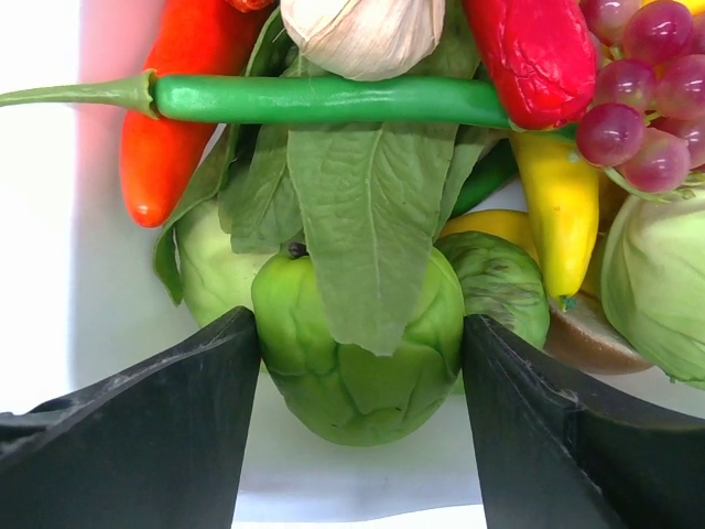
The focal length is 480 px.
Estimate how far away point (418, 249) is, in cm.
13.4
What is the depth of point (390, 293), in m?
0.125
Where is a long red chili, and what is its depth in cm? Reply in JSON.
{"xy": [529, 32], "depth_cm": 13.1}
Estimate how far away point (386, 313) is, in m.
0.123
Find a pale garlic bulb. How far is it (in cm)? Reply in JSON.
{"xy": [364, 39], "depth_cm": 11.6}
